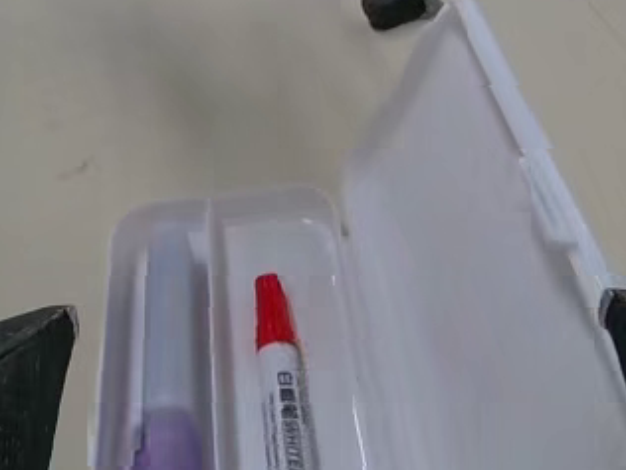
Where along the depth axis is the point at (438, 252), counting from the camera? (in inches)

Roughly 9.1 inches.

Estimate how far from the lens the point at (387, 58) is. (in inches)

About 15.1 inches from the camera.

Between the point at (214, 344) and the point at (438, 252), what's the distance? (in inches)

Somewhere around 3.5 inches.

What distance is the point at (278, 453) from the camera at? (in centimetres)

About 23.6 centimetres from the camera.

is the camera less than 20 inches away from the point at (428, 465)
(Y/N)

Y

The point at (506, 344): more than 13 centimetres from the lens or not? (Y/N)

Y

